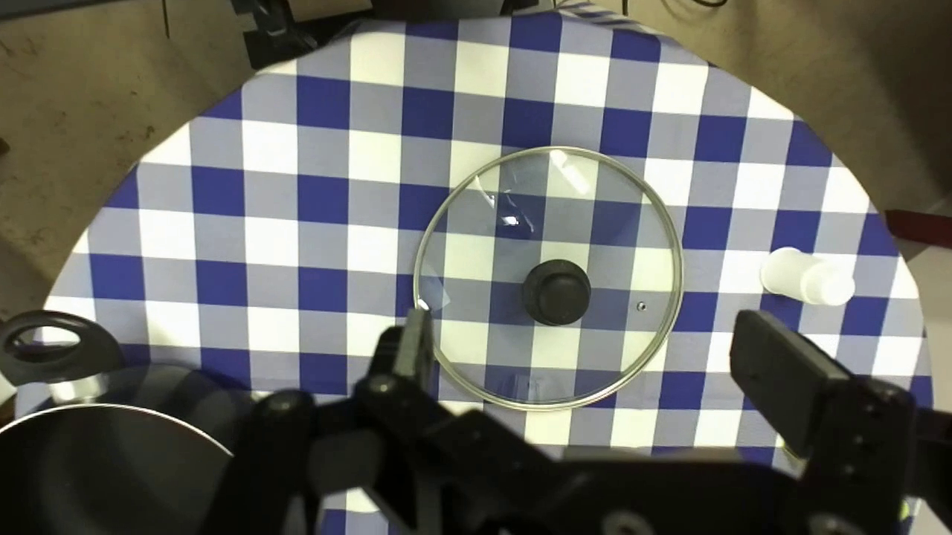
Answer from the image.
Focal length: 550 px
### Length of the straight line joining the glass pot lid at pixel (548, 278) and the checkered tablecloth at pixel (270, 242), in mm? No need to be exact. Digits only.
244

